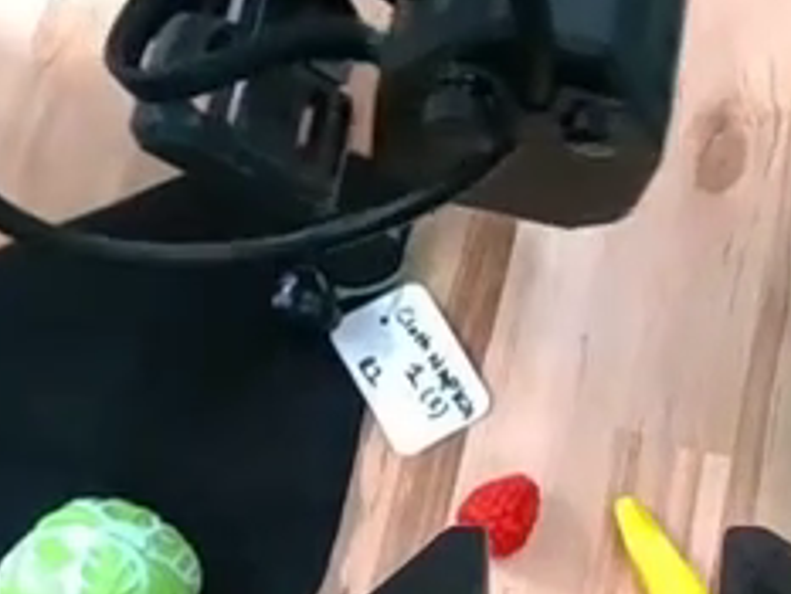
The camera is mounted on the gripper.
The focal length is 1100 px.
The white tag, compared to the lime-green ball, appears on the right side in the image.
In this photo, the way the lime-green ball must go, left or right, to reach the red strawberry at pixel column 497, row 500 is right.
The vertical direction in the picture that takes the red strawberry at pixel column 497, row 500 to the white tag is up.
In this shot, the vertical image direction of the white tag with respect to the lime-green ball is up.
